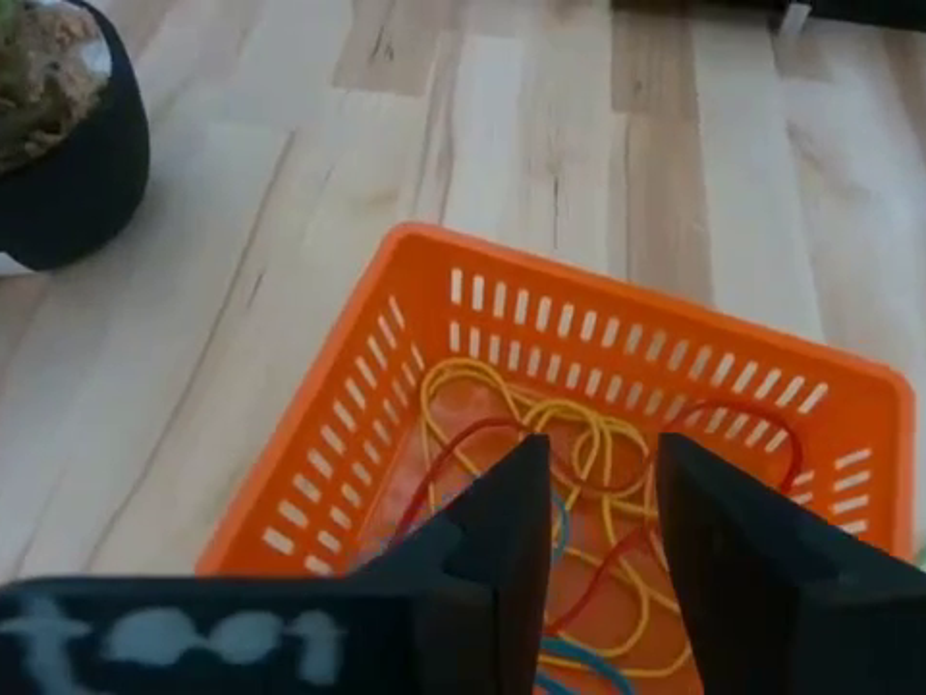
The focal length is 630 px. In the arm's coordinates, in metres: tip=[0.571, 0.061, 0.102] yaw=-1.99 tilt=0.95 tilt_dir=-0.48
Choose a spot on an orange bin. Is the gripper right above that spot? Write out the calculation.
Orange bin: at (620, 367)
Where the gripper would land: (560, 592)
Error right in the picture ≈ 0.016 m
Error up in the picture ≈ 0.064 m
Picture right, in the arm's axes = (cos(yaw), sin(yaw)) = (cos(-1.99), sin(-1.99)) = (-0.407, -0.913)
Picture up, in the arm's axes = (-sin(yaw), cos(yaw)) = (0.913, -0.407)
Move = error right × picture right + error up × picture up = 0.016 × (-0.407, -0.913) + 0.064 × (0.913, -0.407) = (0.052, -0.041) m
Target = tip + move = (0.571, 0.061) + (0.052, -0.041) = (0.623, 0.020) m
Distance to move = √(0.052² + (-0.041)²) = 0.066 m
Lined up (within 0.02 m)? 0.066 ≥ 0.02, so no
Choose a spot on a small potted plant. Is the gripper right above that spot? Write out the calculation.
Small potted plant: at (41, 147)
Where the gripper would land: (560, 592)
Error right in the picture ≈ -0.160 m
Error up in the picture ≈ 0.107 m
Picture right, in the arm's axes = (cos(yaw), sin(yaw)) = (cos(-1.99), sin(-1.99)) = (-0.407, -0.913)
Picture up, in the arm's axes = (-sin(yaw), cos(yaw)) = (0.913, -0.407)
Move = error right × picture right + error up × picture up = -0.160 × (-0.407, -0.913) + 0.107 × (0.913, -0.407) = (0.163, 0.103) m
Target = tip + move = (0.571, 0.061) + (0.163, 0.103) = (0.734, 0.164) m
Distance to move = √(0.163² + 0.103²) = 0.193 m
Lined up (within 0.02 m)? 0.193 ≥ 0.02, so no
